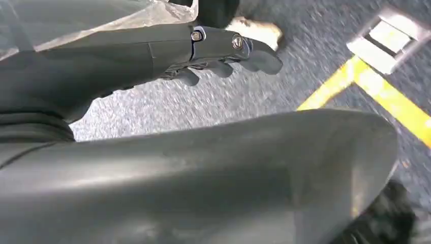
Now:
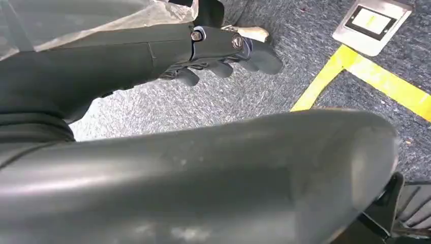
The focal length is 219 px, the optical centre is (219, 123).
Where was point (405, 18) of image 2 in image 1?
[426, 41]
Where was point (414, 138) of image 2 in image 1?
[412, 161]
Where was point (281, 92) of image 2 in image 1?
[286, 95]
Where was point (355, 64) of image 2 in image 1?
[364, 78]
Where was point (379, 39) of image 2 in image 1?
[393, 55]
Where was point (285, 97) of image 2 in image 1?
[288, 101]
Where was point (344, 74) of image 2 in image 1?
[352, 87]
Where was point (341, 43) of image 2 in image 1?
[354, 55]
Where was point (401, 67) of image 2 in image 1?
[412, 88]
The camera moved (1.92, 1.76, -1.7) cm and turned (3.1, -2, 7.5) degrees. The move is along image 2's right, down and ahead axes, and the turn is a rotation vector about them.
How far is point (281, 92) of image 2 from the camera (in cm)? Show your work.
Match in image 1: (286, 95)
Lens distortion: small
Corrected for the turn = (286, 95) rotated by (-3.1, 2, -7.5) degrees = (290, 98)
Disparity in x = 290 − 281 = 9 px, too small to triangulate
Estimated depth ≈ 61.6 cm
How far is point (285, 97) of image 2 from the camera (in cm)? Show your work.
Match in image 1: (288, 101)
Lens distortion: small
Corrected for the turn = (288, 101) rotated by (-3.1, 2, -7.5) degrees = (293, 103)
Disparity in x = 293 − 285 = 8 px, too small to triangulate
Estimated depth ≈ 61.1 cm
